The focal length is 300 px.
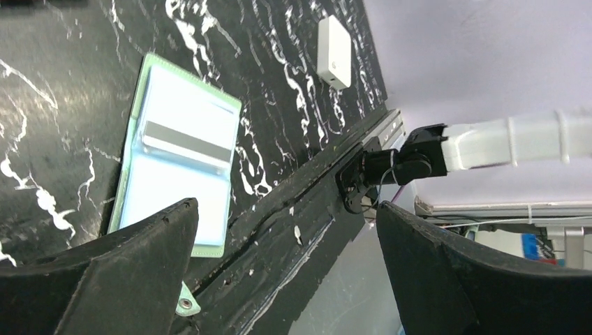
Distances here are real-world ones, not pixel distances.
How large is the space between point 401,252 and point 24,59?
0.787 ft

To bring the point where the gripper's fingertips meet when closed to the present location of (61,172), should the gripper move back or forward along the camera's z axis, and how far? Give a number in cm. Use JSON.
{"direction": "forward", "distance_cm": 4.4}

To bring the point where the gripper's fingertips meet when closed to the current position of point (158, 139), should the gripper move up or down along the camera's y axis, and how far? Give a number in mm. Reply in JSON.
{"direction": "up", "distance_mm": 42}

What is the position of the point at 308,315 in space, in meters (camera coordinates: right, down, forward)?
(0.023, 0.184, 0.383)

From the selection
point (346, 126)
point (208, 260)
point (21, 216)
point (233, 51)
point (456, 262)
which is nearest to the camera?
point (456, 262)

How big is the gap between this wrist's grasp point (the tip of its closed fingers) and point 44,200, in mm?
154

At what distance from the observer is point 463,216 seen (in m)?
0.752

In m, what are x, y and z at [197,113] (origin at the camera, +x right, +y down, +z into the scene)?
(-0.083, -0.051, 0.270)

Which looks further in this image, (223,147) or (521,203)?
(521,203)

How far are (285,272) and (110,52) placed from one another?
0.282 metres

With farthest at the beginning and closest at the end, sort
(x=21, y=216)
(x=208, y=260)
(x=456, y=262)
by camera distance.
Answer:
(x=208, y=260), (x=21, y=216), (x=456, y=262)

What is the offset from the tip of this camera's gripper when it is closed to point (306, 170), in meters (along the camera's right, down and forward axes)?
(0.024, -0.017, 0.271)

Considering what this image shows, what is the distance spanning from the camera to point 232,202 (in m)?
0.305

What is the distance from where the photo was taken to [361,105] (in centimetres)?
59.2

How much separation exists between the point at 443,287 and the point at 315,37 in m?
0.460

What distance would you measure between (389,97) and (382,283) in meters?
0.447

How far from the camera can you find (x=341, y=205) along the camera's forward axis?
1.589 feet

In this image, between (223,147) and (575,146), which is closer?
(223,147)

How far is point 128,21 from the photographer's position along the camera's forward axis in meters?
0.238

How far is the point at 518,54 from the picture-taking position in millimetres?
589

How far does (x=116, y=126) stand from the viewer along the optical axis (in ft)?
0.733

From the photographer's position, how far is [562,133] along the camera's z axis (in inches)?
14.06

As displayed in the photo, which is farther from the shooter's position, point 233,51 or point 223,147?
point 233,51

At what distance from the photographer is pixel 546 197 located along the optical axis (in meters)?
0.668

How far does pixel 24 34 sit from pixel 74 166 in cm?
8.6

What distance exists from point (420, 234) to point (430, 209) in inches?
31.07

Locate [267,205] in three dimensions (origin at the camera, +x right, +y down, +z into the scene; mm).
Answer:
(-26, 41, 352)
